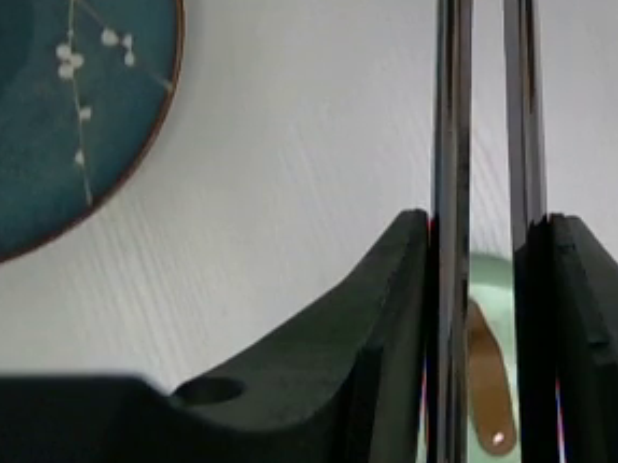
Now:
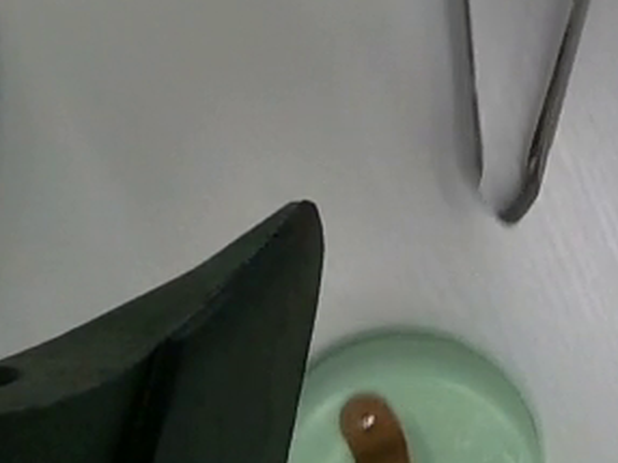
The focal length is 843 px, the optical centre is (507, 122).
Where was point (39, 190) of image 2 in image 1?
[219, 121]
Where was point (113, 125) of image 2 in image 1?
[281, 78]
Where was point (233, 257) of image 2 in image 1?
on the gripper
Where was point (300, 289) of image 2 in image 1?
on the gripper
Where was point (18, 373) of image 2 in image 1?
on the gripper
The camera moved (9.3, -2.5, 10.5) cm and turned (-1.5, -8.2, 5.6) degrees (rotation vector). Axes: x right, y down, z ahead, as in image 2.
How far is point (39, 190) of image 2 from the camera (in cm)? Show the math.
Match in image 1: (219, 121)
Lens distortion: small
Corrected for the turn = (219, 121) rotated by (1.5, 8.2, -5.6) degrees = (348, 121)
Shift in x = 348 - 39 = 309 px
Pixels from centre = 348 - 507 = -159 px
Depth = (focal length * move right - pixels from centre * move ahead) / shift = (843 * 9.3 - (-159) * 10.5) / 309 = (7839.9 - (-1669.5)) / 309 = 9509.4 / 309 = 30.8 cm
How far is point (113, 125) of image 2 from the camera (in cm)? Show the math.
Match in image 1: (281, 78)
Lens distortion: small
Corrected for the turn = (281, 78) rotated by (1.5, 8.2, -5.6) degrees = (402, 73)
Shift in x = 402 - 113 = 289 px
Pixels from centre = 402 - 507 = -105 px
Depth = (focal length * move right - pixels from centre * move ahead) / shift = (843 * 9.3 - (-105) * 10.5) / 289 = (7839.9 - (-1102.5)) / 289 = 8942.4 / 289 = 30.9 cm
